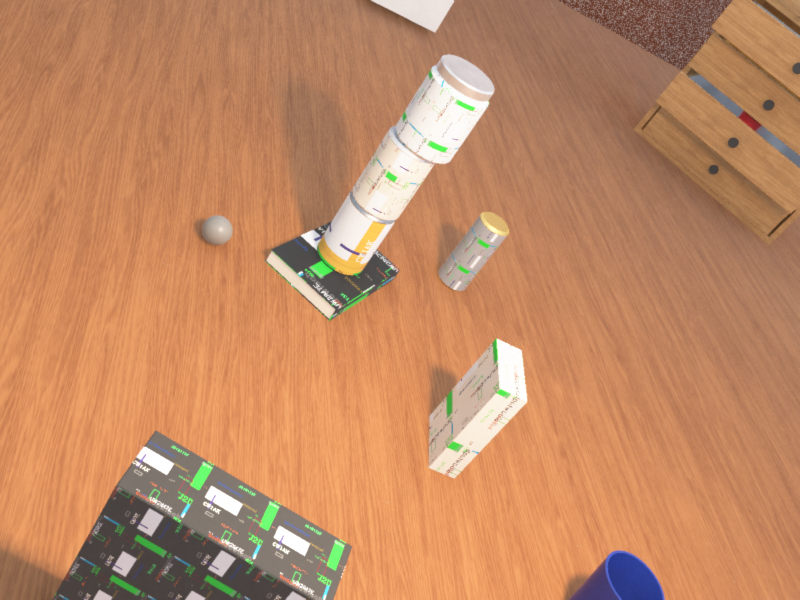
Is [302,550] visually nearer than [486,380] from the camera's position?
Yes

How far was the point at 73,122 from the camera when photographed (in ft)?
3.812

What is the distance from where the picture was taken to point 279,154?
138.2cm

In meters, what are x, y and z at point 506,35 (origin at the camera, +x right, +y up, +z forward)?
(0.321, 0.798, 2.539)

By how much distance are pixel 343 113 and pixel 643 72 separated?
6.167ft

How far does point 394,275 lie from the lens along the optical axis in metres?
1.277

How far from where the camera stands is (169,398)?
910 mm

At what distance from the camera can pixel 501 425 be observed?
0.991 meters

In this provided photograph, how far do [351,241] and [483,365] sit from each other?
0.875 ft

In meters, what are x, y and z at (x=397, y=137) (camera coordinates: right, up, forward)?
(-0.003, 0.208, 1.078)

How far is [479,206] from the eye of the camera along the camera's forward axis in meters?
1.628

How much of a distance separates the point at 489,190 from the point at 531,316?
36.9 centimetres

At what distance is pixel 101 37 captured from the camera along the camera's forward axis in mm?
1354

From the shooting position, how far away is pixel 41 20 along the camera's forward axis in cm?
129.9

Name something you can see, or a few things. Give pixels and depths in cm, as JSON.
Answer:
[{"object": "can", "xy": [351, 238], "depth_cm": 115.3}]

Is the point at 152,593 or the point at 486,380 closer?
the point at 152,593

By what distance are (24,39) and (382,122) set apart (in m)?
0.673

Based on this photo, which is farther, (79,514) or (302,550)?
(79,514)
